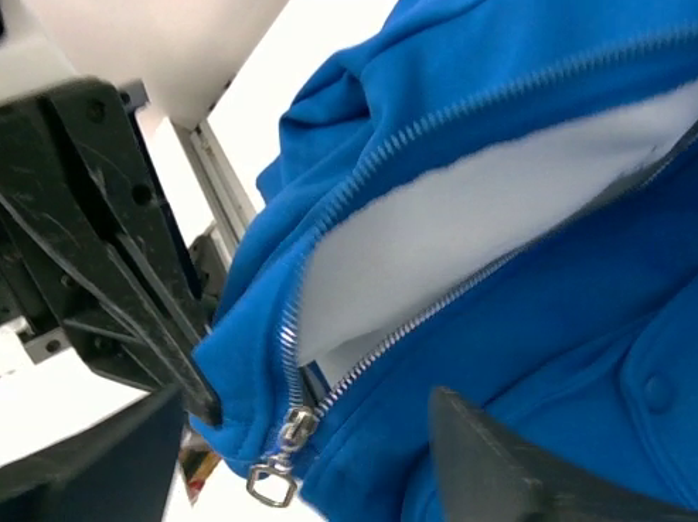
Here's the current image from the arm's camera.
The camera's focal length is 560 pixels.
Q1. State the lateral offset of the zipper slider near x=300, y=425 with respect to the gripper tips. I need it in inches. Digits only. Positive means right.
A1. -0.1

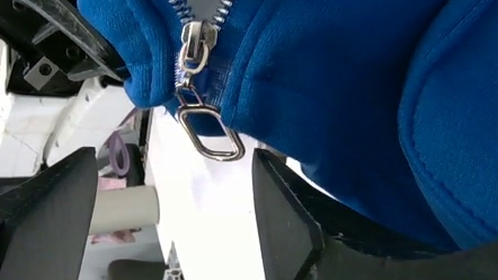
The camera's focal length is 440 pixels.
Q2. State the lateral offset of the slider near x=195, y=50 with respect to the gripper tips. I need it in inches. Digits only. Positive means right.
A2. 0.3

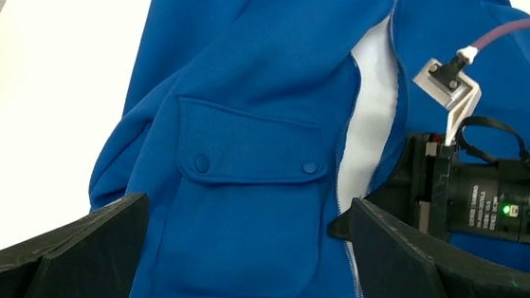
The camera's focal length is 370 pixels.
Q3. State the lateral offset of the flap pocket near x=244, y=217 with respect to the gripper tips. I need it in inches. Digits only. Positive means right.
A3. -0.4

